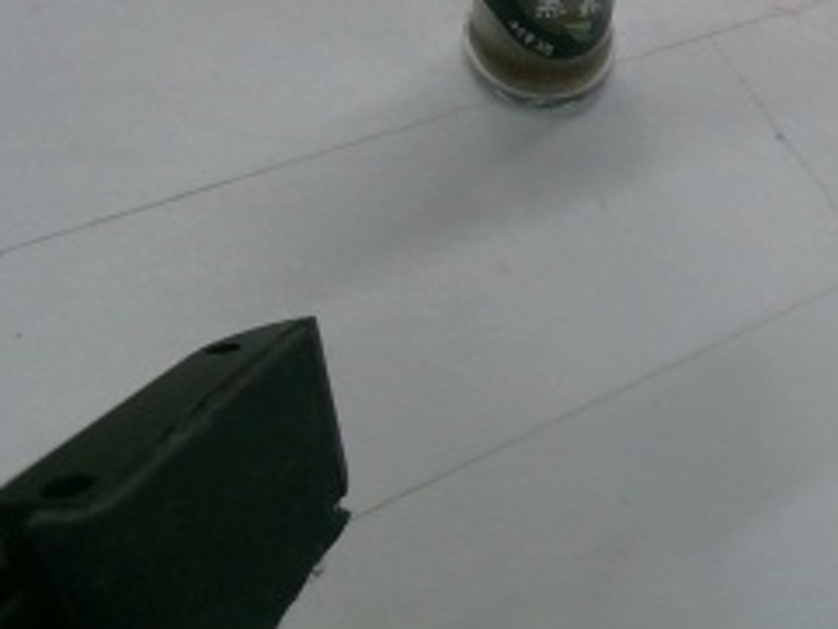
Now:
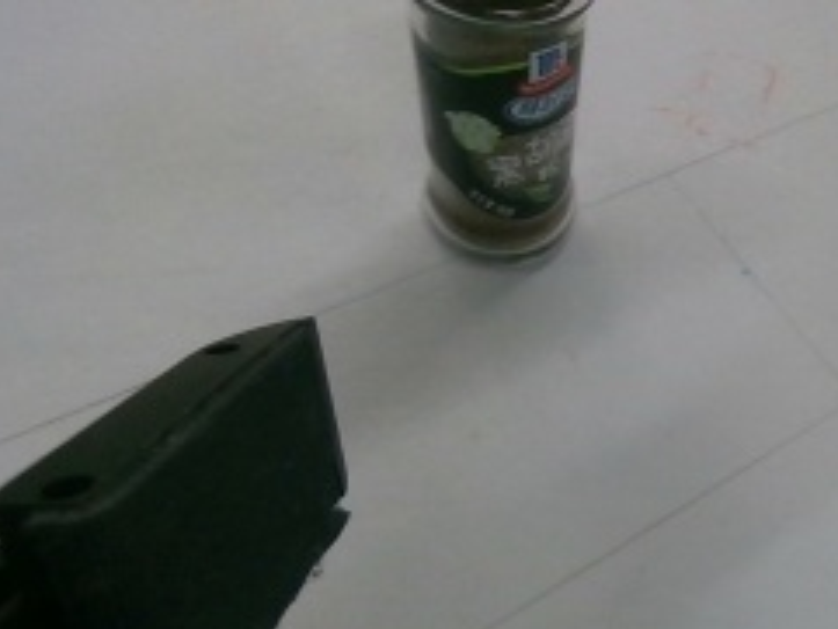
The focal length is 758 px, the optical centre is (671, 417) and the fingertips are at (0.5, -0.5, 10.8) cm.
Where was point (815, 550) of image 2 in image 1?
[827, 404]
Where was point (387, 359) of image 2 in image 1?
[422, 191]
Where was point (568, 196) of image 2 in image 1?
[608, 43]
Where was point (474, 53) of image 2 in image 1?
out of view
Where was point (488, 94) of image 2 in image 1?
out of view
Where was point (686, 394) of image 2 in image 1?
[712, 248]
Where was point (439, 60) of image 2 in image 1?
out of view
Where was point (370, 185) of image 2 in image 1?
[410, 23]
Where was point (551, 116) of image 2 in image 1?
out of view
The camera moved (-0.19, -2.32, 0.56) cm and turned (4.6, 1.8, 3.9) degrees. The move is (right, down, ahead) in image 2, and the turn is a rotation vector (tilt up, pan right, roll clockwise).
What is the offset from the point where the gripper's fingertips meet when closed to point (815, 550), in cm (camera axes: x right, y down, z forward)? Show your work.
Same point in image 1: (827, 404)
Lens distortion: small
Without the rotation = (827, 404) rotated by (-4.6, -1.8, -3.9) degrees = (803, 455)
Disparity in y = 455 - 550 = -95 px
Pixels from centre = 455 - 417 = 38 px
Depth = (focal length * move down - pixels from centre * move ahead) / disparity = (758 * (-2.32) - 38 * 0.56) / (-95) = (-1758.56 - 21.28) / (-95) = -1779.84 / (-95) = 18.7 cm
Right of the camera = (x - centre x) * depth / focal length = (815 - 671) * 18.7 / 758 = 3.6 cm
Down from the camera = (y - centre y) * depth / focal length = (550 - 417) * 18.7 / 758 = 3.3 cm
Offset = (right, down, depth) - fingertips = (3.6, 3.3, 18.7) - (0.5, -0.5, 10.8) = (3.1, 3.8, 7.9) cm
Between the fingers? no
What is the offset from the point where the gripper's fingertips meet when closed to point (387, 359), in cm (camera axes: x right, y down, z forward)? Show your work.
Same point in image 1: (422, 191)
Lens distortion: small
Without the rotation = (422, 191) rotated by (-4.6, -1.8, -3.9) degrees = (388, 272)
Disparity in y = 272 - 359 = -87 px
Pixels from centre = 272 - 417 = -145 px
Depth = (focal length * move down - pixels from centre * move ahead) / disparity = (758 * (-2.32) - (-145) * 0.56) / (-87) = (-1758.56 - (-81.2)) / (-87) = -1677.36 / (-87) = 19.3 cm
Right of the camera = (x - centre x) * depth / focal length = (387 - 671) * 19.3 / 758 = -7.2 cm
Down from the camera = (y - centre y) * depth / focal length = (359 - 417) * 19.3 / 758 = -1.5 cm
Offset = (right, down, depth) - fingertips = (-7.2, -1.5, 19.3) - (0.5, -0.5, 10.8) = (-7.7, -1.0, 8.5) cm
Between the fingers? no
